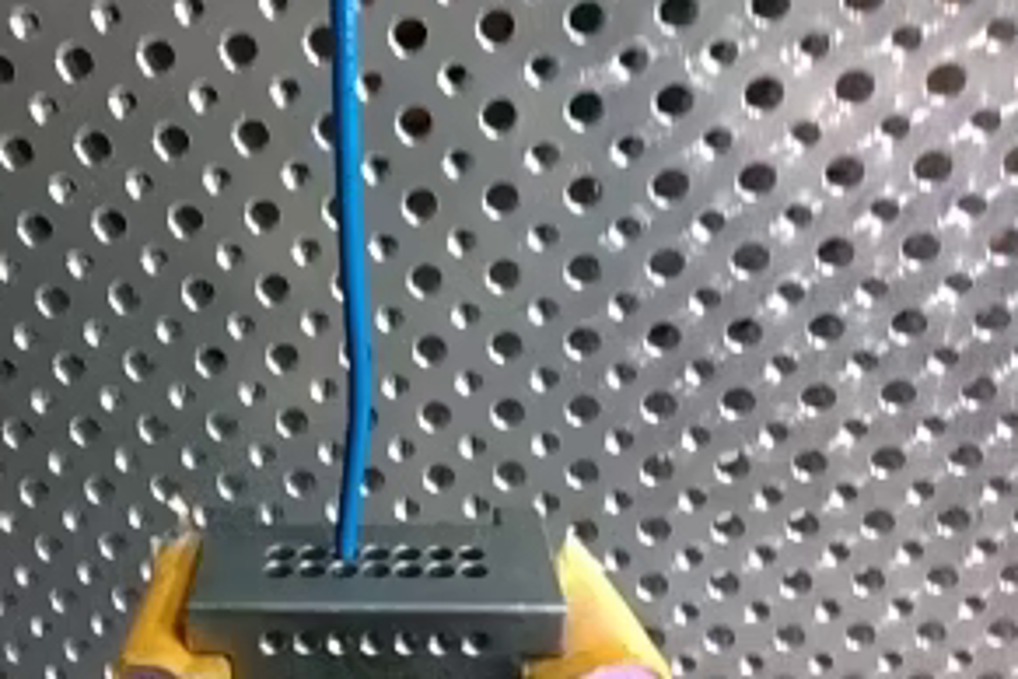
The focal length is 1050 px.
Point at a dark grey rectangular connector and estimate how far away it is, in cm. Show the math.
Pixel: (432, 614)
Opposite edges: (190, 598), (561, 598)
Apparent size = 561 - 190 = 371 px
Actual size ≈ 4.1 cm
Depth = focal length × actual size / apparent size = 1050 × 4.1 / 371 = 11.6 cm
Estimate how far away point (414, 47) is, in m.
0.249
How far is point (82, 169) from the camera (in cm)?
26.6
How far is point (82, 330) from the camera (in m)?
0.288
